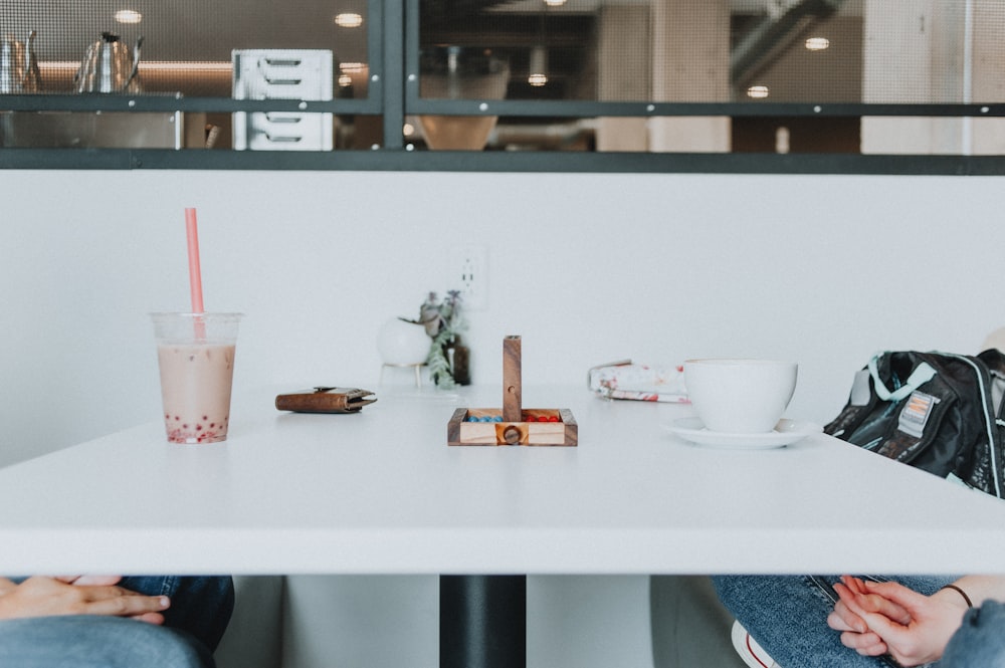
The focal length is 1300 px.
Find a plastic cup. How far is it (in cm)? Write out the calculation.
Pixel: (196, 374)
Edge pixels: (195, 313), (196, 442)
Size in pixels = sqrt((196 - 195)^2 + (442 - 313)^2) = 129 px
Real size: about 12.4 cm
Distance = focal length * real size / size in pixels = 1300 * 12.4 / 129 = 125.0 cm
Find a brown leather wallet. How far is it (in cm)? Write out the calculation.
Pixel: (325, 400)
Edge pixels: (275, 402), (376, 398)
Size in pixels = sqrt((376 - 275)^2 + (402 - 398)^2) = 101 px
Real size: about 11.6 cm
Distance = focal length * real size / size in pixels = 1300 * 11.6 / 101 = 149.3 cm
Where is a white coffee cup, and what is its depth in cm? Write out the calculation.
Pixel: (740, 393)
Edge pixels: (687, 392), (792, 394)
Size in pixels = sqrt((792 - 687)^2 + (394 - 392)^2) = 105 px
Real size: about 10.1 cm
Distance = focal length * real size / size in pixels = 1300 * 10.1 / 105 = 125.0 cm
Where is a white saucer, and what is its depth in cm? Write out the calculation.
Pixel: (743, 440)
Edge pixels: (664, 426), (819, 432)
Size in pixels = sqrt((819 - 664)^2 + (432 - 426)^2) = 155 px
Real size: about 14.9 cm
Distance = focal length * real size / size in pixels = 1300 * 14.9 / 155 = 125.0 cm
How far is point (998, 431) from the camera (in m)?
1.556
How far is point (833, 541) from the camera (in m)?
0.962
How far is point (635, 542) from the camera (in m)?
0.959
